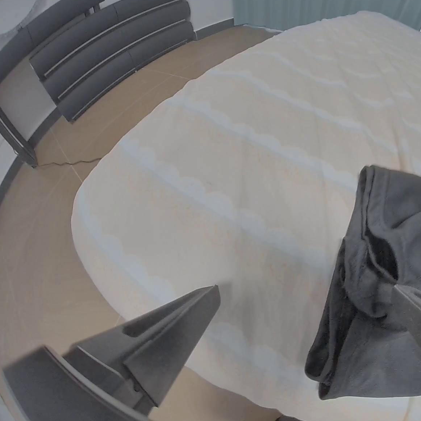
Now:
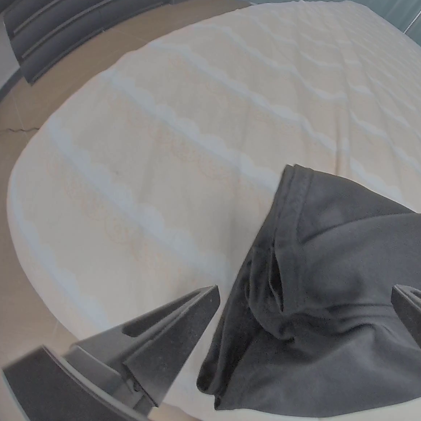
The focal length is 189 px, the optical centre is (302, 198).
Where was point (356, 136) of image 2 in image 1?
[409, 137]
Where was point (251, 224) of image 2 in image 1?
[342, 219]
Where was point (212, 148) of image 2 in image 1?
[295, 157]
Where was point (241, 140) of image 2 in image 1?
[318, 149]
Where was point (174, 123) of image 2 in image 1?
[256, 139]
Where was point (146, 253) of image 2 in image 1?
[250, 252]
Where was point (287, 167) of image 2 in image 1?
[365, 168]
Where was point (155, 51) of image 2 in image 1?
[217, 78]
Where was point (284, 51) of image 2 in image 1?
[329, 68]
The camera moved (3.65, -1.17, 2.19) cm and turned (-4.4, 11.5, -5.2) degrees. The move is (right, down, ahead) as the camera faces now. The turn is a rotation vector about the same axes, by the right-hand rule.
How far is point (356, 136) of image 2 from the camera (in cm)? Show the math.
In image 1: (409, 137)
Lens distortion: too large to triangulate
Depth ≈ 21.1 cm
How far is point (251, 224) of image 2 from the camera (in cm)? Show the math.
In image 1: (342, 219)
Lens distortion: small
With the camera's turn undone = (342, 219) rotated by (4.4, -11.5, 5.2) degrees = (302, 206)
Disparity in x = 302 - 251 = 51 px
Pixels from centre = 302 - 302 = 0 px
Depth = (focal length · move right - pixels from centre · move ahead) / disparity = (189 · 3.65 - 0 · 2.19) / 51 = (689.85 - 0) / 51 = 689.85 / 51 = 13.5 cm
